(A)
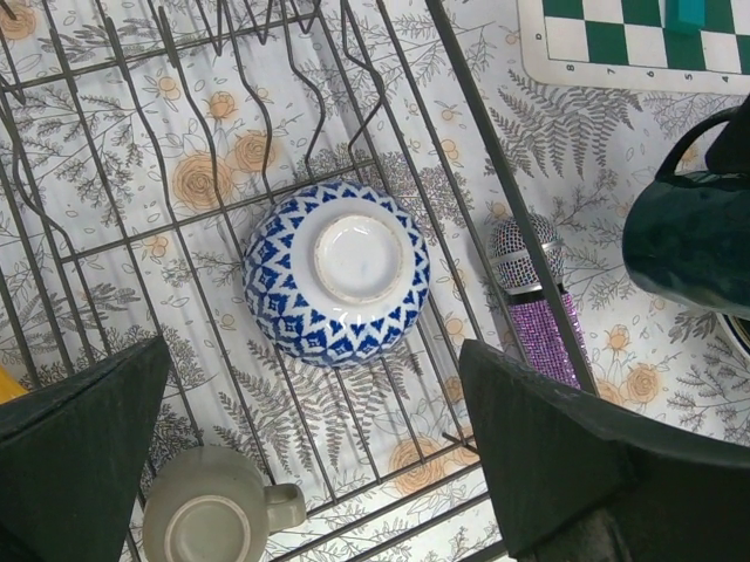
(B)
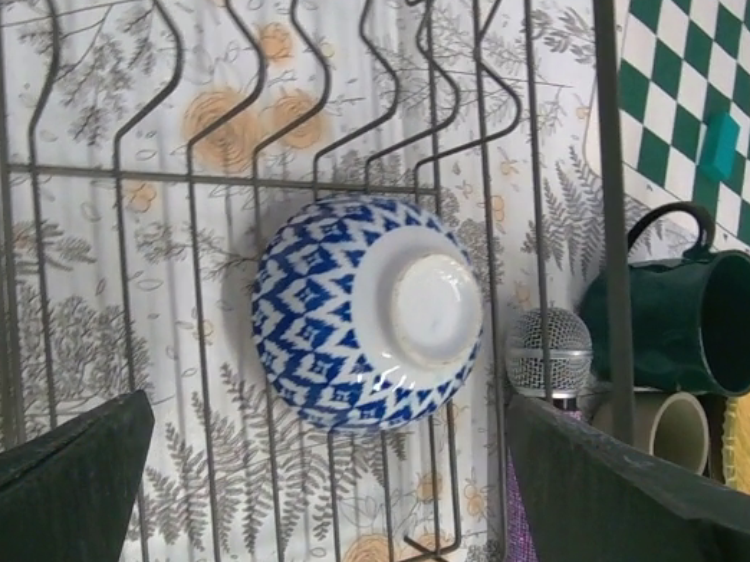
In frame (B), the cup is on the right.
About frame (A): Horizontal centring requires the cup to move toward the right.
